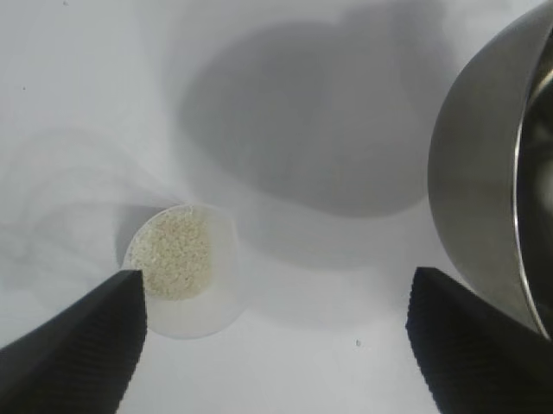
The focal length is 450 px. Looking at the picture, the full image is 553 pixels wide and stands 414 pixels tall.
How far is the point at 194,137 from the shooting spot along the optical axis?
32.0 centimetres

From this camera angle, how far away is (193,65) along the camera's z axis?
32.2 centimetres

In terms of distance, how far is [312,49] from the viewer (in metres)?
0.357

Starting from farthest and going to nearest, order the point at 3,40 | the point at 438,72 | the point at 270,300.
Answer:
the point at 438,72, the point at 270,300, the point at 3,40

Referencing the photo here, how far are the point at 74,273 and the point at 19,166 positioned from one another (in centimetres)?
7.5

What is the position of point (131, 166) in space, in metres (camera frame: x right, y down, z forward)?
(-0.102, -0.020, 0.304)

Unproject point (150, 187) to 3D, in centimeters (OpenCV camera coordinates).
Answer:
(-9.0, -0.6, 30.7)

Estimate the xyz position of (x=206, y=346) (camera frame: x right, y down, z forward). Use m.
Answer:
(-0.053, 0.107, 0.317)

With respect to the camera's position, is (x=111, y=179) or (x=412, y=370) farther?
(x=412, y=370)

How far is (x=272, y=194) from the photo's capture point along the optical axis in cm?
33.9

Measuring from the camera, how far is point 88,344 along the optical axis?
91 millimetres

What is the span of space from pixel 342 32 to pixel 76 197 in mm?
240

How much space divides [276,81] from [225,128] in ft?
0.184

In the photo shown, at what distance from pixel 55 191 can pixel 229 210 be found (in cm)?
11.4

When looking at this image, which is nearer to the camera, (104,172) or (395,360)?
(104,172)

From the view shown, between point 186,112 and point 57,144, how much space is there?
8.6cm

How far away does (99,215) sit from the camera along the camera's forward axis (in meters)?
0.295

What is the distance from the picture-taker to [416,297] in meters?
0.118

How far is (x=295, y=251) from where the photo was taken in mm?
344

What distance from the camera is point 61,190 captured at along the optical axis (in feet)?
0.943

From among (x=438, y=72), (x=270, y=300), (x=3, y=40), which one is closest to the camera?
(x=3, y=40)

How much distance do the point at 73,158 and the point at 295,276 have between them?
177 millimetres

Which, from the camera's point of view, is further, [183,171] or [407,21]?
[407,21]
